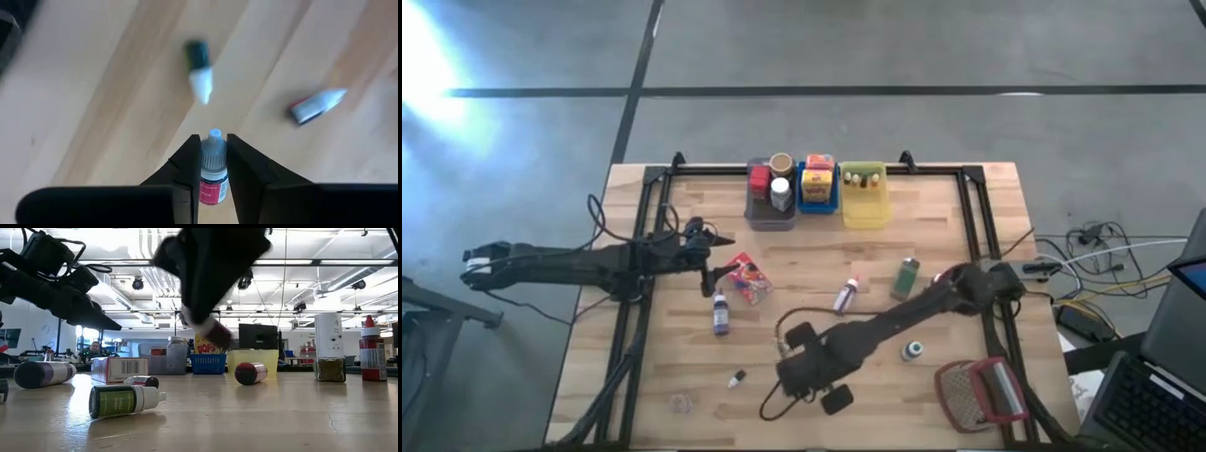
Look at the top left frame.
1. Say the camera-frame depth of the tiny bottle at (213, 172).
10.4 centimetres
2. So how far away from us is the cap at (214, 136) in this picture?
10.2 centimetres
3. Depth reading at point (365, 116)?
18.5 centimetres
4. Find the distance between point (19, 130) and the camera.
16.1 centimetres
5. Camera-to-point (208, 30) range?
16.7 centimetres
